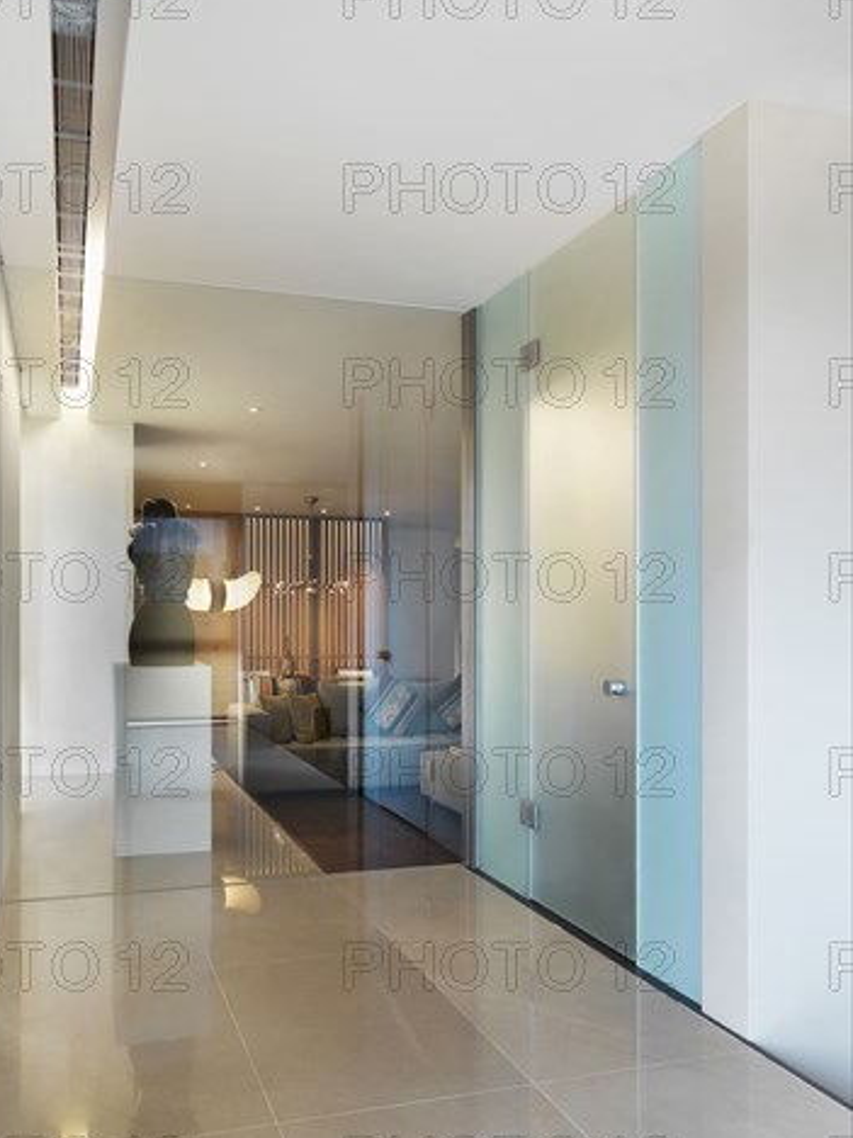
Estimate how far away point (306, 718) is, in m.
4.416
